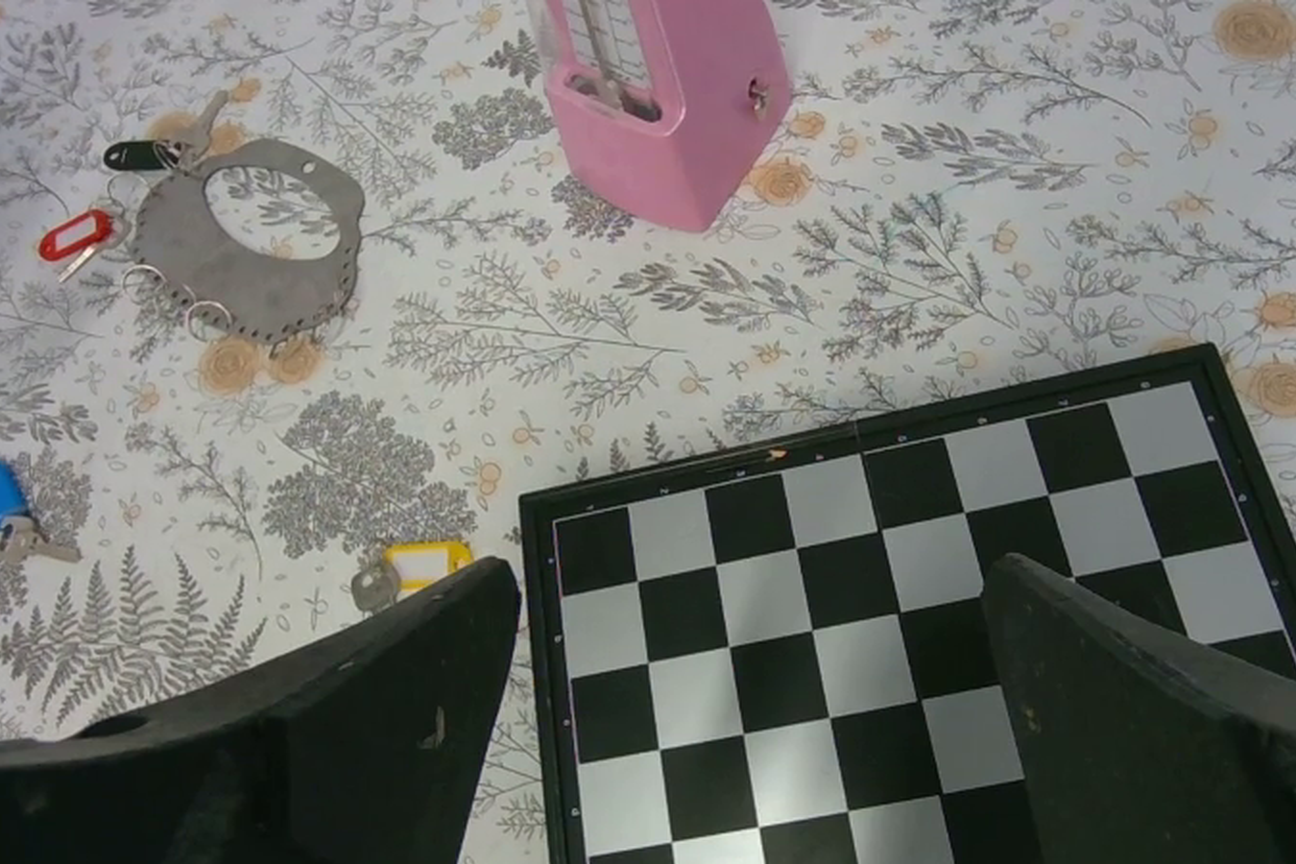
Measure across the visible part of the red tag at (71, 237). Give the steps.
True size ≈ 5.2 cm
Endpoints: (39, 254), (111, 217)
Apparent size = √((111 − 39)² + (254 − 217)²) = 81 px
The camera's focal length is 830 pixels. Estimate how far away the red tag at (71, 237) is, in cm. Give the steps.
Depth = focal length × true size / apparent size = 830 × 5.2 / 81 = 53.3 cm
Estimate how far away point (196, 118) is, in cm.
52.6
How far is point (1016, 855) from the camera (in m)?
0.307
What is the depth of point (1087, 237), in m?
0.404
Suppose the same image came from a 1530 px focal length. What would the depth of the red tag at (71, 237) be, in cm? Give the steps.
Depth = focal length × true size / apparent size = 1530 × 5.2 / 81 = 98.2 cm
